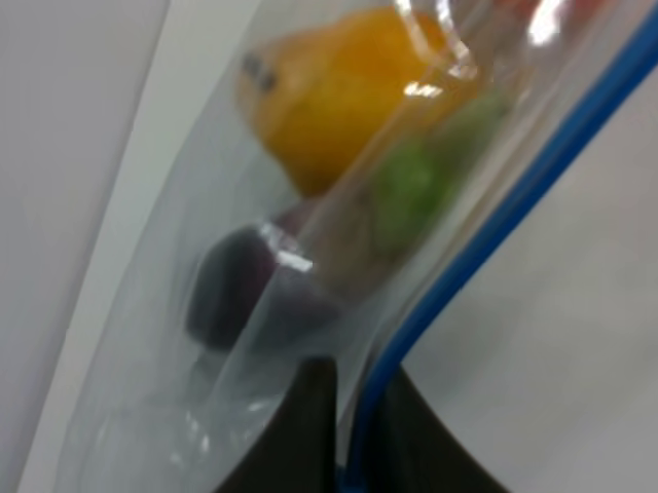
whats closer to the camera the surface at (506, 266) or the surface at (103, 67)
The surface at (506, 266)
Is it the surface at (17, 424) or the surface at (497, 309) that's farther from the camera?
The surface at (17, 424)
Please determine how far apart the surface at (609, 254) and the surface at (83, 88) are. [inches]
About 10.4 inches
Could you estimate how far the surface at (630, 147) is from the camera in inches?
About 7.4 inches
Estimate how far from the lens the surface at (609, 254) is. [inches]
About 7.3 inches
Depth estimate for the surface at (83, 88), please. [inches]
About 12.7 inches
Estimate the distance that separates the surface at (17, 424) and the surface at (630, 147). [inches]
About 12.7 inches
